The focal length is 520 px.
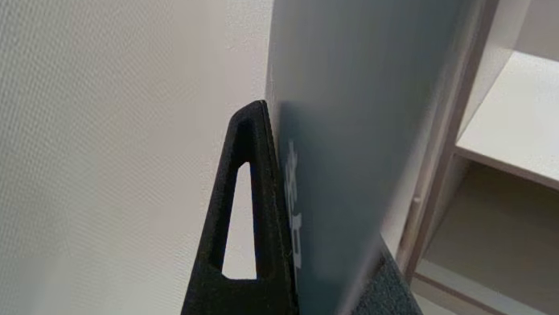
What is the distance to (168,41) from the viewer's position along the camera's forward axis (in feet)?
0.60

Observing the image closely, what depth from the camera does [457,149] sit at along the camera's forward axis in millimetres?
956

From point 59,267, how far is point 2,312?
0.076 feet

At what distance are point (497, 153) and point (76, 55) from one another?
0.90 metres

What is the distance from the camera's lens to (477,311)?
1112mm

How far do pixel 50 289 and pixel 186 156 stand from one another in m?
0.08

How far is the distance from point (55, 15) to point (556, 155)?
0.97 m

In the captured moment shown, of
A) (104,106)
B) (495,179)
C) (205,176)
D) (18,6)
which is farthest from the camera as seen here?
(495,179)

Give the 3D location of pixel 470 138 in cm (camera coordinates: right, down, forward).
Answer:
(33.7, -3.3, 97.0)

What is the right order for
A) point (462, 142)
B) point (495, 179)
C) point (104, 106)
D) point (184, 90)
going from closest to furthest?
point (104, 106), point (184, 90), point (462, 142), point (495, 179)

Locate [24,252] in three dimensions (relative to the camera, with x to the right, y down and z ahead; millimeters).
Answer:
(-78, 29, 152)

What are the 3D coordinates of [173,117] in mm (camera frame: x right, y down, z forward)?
(-42, -16, 201)

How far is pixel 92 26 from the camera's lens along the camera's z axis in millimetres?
147

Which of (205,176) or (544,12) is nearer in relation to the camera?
(205,176)

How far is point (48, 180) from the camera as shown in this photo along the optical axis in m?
0.15

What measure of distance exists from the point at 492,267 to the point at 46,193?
3.812ft

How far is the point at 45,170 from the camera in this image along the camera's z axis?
14.9 cm

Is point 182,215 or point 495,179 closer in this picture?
point 182,215

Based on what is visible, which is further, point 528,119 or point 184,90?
point 528,119

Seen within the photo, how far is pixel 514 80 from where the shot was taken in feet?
3.70

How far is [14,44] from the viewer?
125 millimetres

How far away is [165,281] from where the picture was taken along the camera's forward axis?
0.794ft
